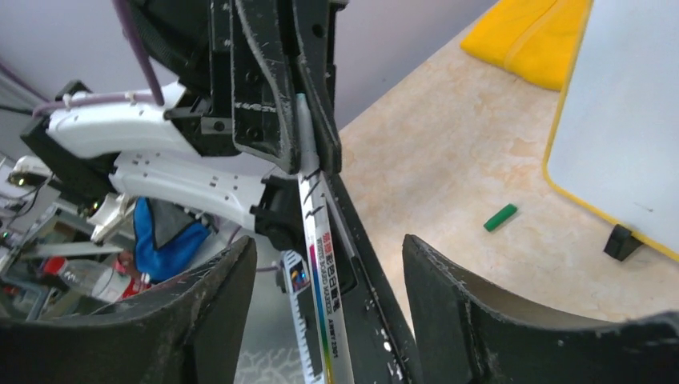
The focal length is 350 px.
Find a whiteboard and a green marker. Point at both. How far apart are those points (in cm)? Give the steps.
Whiteboard: at (612, 159), depth ≈ 30.9 cm
Green marker: at (508, 211), depth ≈ 40.9 cm
Gap in the image plane ≈ 6.9 cm
Depth gap = 40.9 − 30.9 = 10.0 cm
Straight-line distance = √(gap in the image plane² + depth gap²) = √(6.9² + 10.0²) = 12.1 cm
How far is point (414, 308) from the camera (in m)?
0.134
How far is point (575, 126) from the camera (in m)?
0.333
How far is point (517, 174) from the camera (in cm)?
43.5
